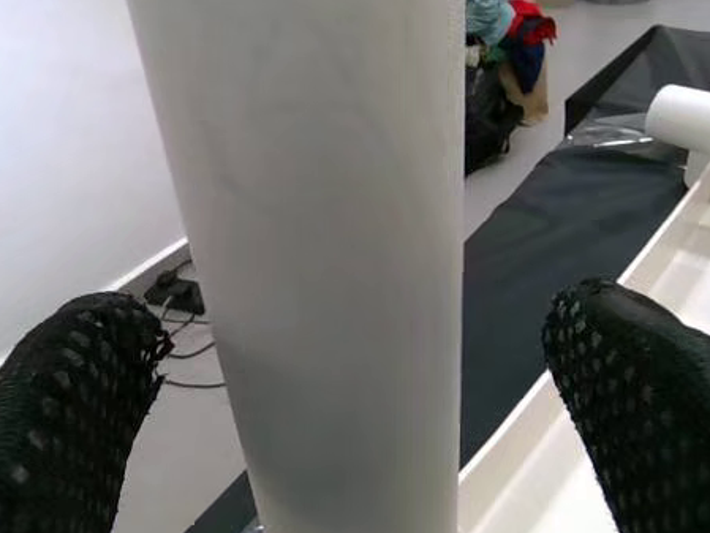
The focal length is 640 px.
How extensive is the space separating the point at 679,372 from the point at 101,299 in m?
0.07

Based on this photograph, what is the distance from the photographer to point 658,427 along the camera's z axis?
0.07 metres

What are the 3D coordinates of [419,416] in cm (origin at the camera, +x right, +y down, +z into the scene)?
(0.9, 2.0, 8.6)

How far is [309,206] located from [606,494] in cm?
5.5

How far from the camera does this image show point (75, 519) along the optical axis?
0.07 metres

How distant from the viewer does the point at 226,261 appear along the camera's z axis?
75 mm

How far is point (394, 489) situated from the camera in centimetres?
9.1

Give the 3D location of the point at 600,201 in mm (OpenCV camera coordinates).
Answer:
(135, -36, 370)

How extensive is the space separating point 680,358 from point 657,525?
19 mm

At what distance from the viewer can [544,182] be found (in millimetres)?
394

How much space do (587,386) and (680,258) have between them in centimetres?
26.8

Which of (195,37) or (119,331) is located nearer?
(195,37)

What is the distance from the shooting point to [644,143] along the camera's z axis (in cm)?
41.8

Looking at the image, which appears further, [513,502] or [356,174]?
[513,502]

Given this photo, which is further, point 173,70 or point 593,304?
point 593,304

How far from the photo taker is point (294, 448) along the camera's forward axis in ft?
0.29

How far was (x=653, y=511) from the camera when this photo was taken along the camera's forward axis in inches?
2.92

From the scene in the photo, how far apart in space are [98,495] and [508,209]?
32.5 cm

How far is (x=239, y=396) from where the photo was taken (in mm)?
89

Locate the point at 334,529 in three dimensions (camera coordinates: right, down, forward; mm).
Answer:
(-3, 39, 94)

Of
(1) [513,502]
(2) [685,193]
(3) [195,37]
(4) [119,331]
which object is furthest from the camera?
(2) [685,193]

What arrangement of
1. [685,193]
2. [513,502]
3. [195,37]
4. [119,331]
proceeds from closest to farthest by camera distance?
[195,37]
[119,331]
[513,502]
[685,193]
